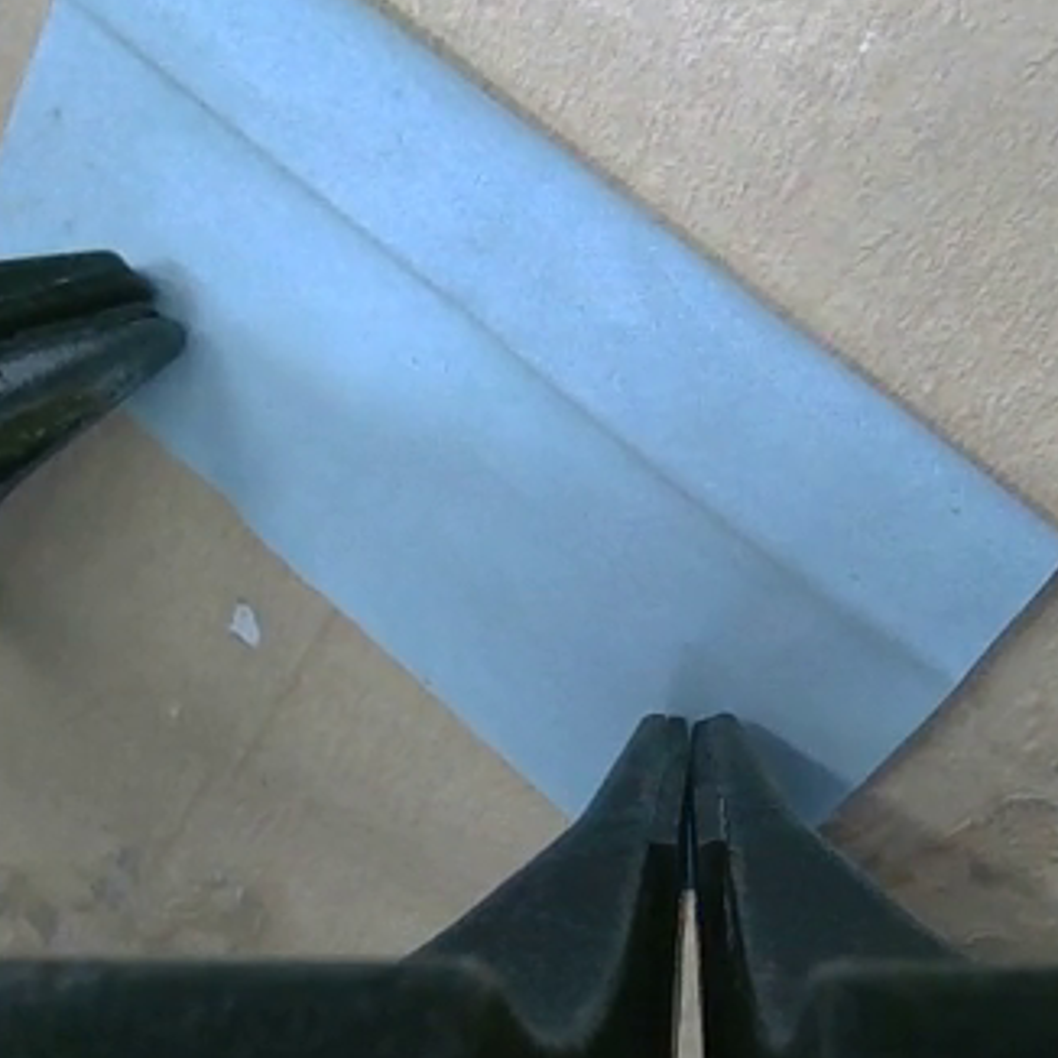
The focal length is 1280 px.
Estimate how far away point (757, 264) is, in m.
0.136
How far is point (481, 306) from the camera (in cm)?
14.5
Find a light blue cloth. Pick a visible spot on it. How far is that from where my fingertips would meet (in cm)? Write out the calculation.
Where the fingertips would meet: pixel (690, 743), depth ≈ 15.0 cm
Light blue cloth: pixel (507, 420), depth ≈ 15.0 cm
Ahead = object depth − fingertip depth = 15.0 − 15.0 = 0.0 cm
Right of the fingertips ≈ -2.1 cm
Down from the fingertips ≈ -3.8 cm
Total distance = √(ahead² + right² + down²) = √(0.0² + (-2.1)² + (-3.8)²) = 4.3 cm
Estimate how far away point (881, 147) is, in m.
0.128
